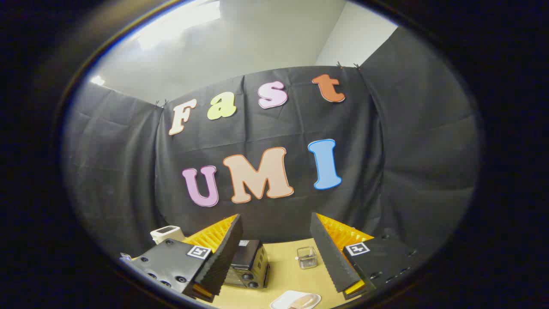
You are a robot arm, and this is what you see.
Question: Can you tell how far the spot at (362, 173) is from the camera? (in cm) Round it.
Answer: 69 centimeters.

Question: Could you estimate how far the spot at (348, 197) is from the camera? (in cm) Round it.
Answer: 69 centimeters.

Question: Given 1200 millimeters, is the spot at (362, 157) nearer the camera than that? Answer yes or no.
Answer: Yes.

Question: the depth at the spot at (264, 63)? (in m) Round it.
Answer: 1.01 meters.

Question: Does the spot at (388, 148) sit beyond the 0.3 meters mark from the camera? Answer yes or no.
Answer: Yes.

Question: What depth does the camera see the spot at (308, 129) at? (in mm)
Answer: 745 millimeters.

